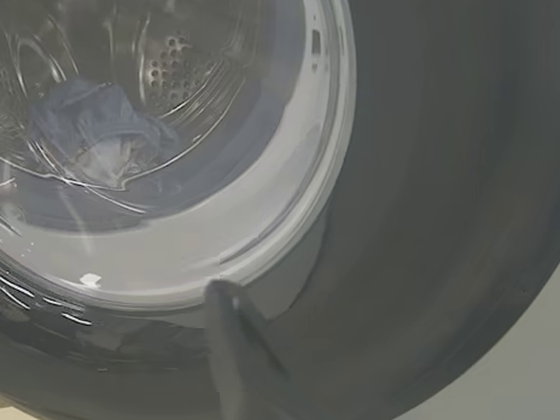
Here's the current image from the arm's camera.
**Find which of point (519, 101) and point (450, 313) lies farther from the camera.**
Point (450, 313) is further away.

**Depth estimate for point (447, 350), please.**
Depth: 308 millimeters.

**Camera distance of point (558, 112)?**
That's 253 millimeters.

